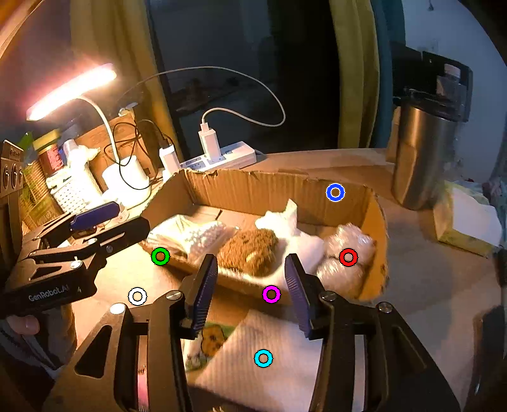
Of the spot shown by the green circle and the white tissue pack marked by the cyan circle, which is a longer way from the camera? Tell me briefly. I think the spot shown by the green circle.
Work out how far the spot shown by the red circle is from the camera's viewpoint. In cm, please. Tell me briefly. It's 15.1 centimetres away.
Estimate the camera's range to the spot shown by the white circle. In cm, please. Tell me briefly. The spot shown by the white circle sits about 20.1 centimetres away.
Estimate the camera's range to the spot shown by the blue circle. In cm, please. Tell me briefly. The camera is 20.2 centimetres from the spot shown by the blue circle.
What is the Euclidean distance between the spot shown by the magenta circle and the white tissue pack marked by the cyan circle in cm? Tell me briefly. Straight line: 6.5 centimetres.
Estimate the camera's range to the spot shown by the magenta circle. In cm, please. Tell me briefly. The spot shown by the magenta circle sits about 14.8 centimetres away.
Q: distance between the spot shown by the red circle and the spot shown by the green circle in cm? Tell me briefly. approx 20.1 centimetres
